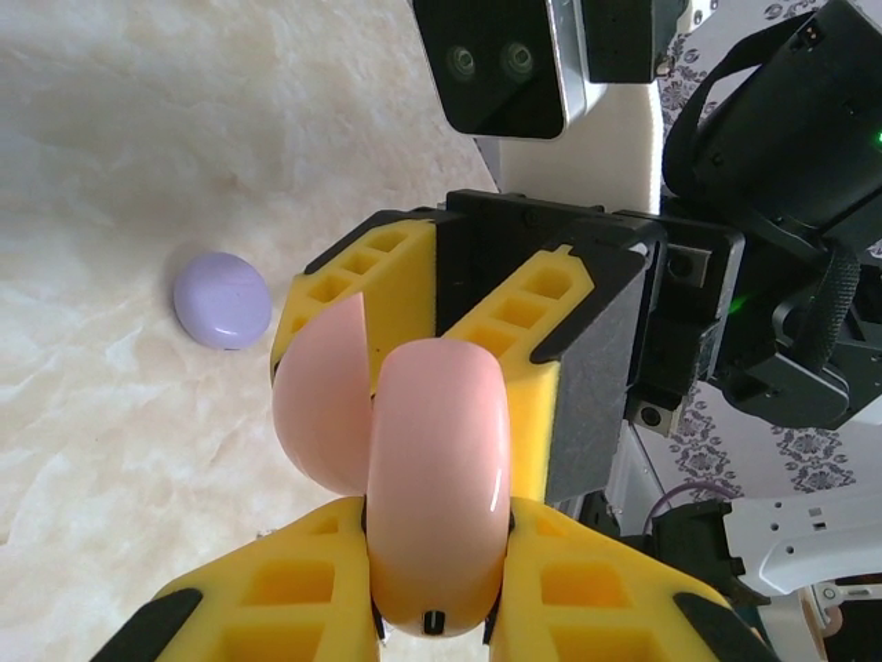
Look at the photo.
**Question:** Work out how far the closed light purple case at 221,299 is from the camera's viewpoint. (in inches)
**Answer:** 10.1

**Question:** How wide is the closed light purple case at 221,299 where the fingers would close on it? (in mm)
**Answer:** 47

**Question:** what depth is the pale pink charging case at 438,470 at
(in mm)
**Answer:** 70

